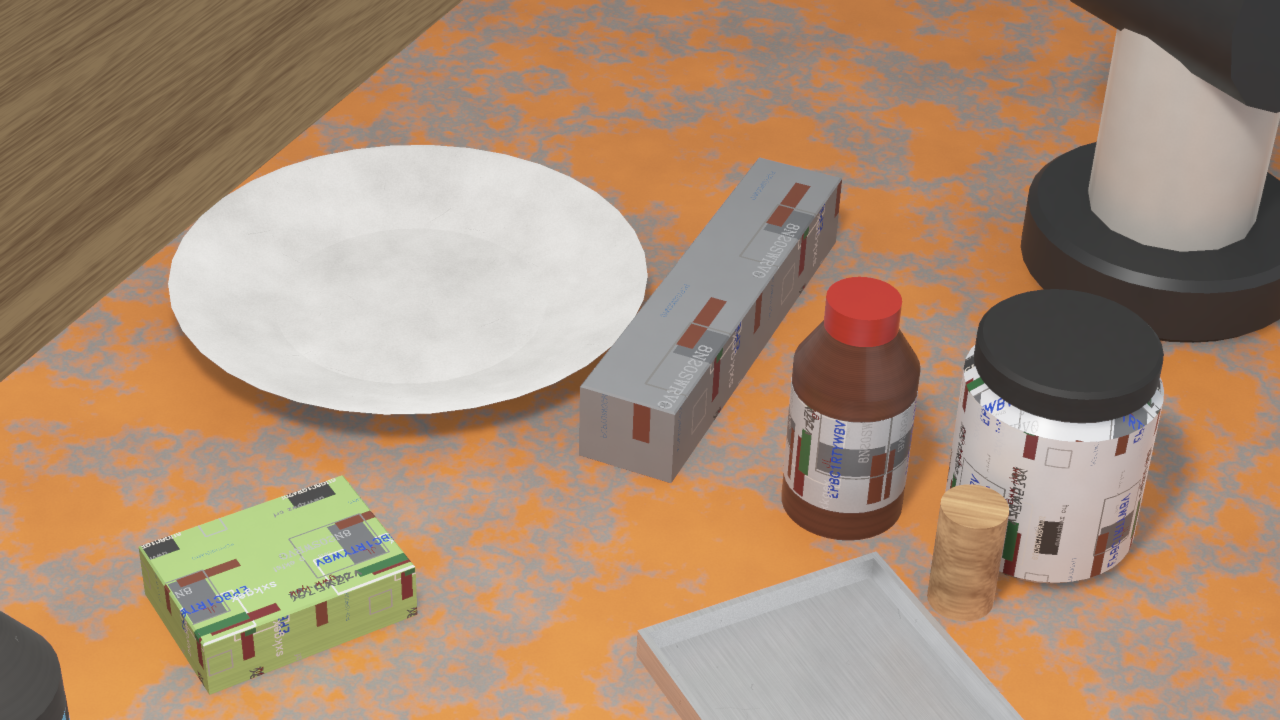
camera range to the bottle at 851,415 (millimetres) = 875
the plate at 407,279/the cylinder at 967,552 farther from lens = plate
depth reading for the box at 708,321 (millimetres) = 969
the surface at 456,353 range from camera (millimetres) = 1003
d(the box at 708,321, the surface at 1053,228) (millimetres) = 188
